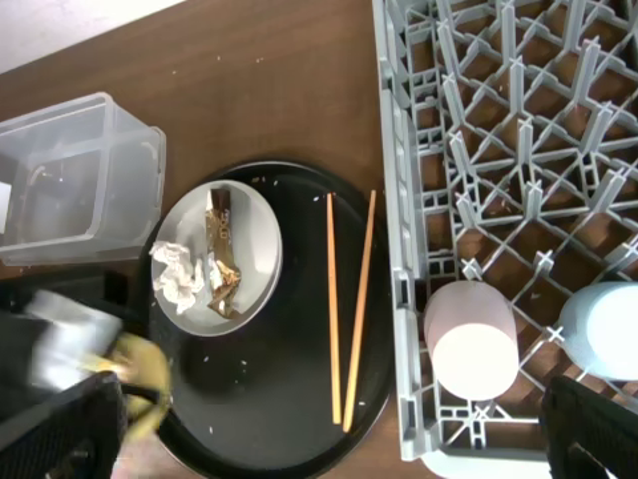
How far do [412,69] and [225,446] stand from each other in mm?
465

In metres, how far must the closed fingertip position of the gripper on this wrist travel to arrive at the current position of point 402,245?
0.266

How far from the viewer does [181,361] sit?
52.7cm

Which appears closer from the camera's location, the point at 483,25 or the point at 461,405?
the point at 461,405

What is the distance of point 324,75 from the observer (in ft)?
1.756

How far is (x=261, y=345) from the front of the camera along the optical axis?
1.597ft

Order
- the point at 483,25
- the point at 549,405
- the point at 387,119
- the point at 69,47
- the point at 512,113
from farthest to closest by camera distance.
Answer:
the point at 69,47, the point at 483,25, the point at 512,113, the point at 387,119, the point at 549,405

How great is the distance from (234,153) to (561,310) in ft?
1.364

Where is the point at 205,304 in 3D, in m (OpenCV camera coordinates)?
(-0.138, 0.079, 0.528)

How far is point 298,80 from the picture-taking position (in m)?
0.550

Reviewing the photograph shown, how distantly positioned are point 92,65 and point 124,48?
0.073 metres

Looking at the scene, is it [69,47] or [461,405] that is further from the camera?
[69,47]

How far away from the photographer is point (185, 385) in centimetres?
51.8

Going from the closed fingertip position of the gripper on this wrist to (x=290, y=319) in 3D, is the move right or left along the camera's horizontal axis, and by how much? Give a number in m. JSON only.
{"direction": "left", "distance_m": 0.033}

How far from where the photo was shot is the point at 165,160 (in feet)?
2.016

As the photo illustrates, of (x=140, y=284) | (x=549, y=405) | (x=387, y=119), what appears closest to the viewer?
(x=549, y=405)

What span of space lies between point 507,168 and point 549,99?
0.078m

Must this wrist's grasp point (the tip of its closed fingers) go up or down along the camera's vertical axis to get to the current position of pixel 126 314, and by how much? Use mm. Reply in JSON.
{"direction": "down", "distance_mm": 29}

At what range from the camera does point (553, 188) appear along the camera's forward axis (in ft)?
1.254

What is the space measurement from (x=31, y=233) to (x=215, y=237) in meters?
0.388

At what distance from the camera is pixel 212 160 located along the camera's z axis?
0.580m

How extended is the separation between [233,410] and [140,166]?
0.330 meters

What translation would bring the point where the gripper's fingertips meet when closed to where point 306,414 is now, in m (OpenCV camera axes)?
(-0.014, 0.147, 0.354)

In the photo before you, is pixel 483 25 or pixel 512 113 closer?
pixel 512 113

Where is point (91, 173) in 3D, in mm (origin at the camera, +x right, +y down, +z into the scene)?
(-351, -101, 666)

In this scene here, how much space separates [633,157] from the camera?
1.215 ft

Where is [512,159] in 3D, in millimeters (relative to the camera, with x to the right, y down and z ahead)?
(182, -76, 402)
